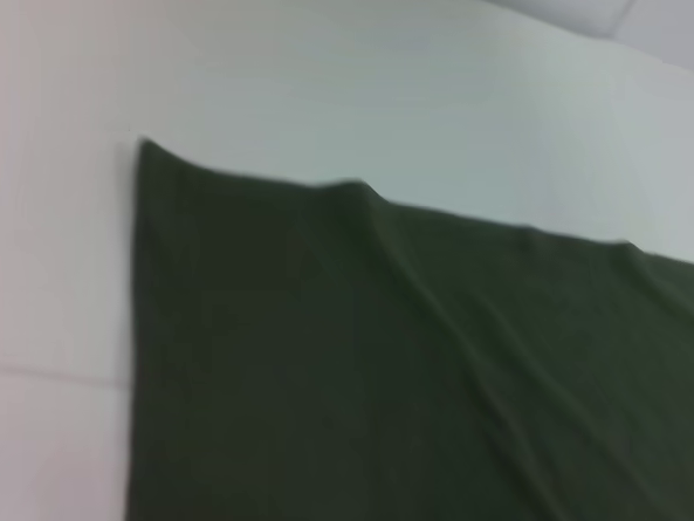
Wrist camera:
Depth to pixel (208,320), please.
A: 0.341m
B: 0.172m
A
Nearer to camera: pixel (619,312), or pixel (586,487)?
A: pixel (619,312)
B: pixel (586,487)
B
Which has more distance from the camera: pixel (648,454) or pixel (623,91)?
A: pixel (648,454)
B: pixel (623,91)
B
How much distance separates the camera from pixel (64,465)?
A: 0.411m
B: 0.271m
B
How far is pixel (623,91) located from pixel (586,487)?
A: 0.520m
B: 0.151m
C: 0.280m
D: 0.966m
A
Calculate the distance from pixel (619,312) to pixel (64,465).
A: 0.350m
B: 0.503m
C: 0.722m
D: 0.244m
A
how far away is pixel (557,109) from the camera in this shot
A: 3.202m
B: 0.663m
C: 1.457m
D: 7.037m
B
How far apart, point to point, are pixel (208,320) and pixel (557,109)?
A: 0.242m
B: 0.447m
B
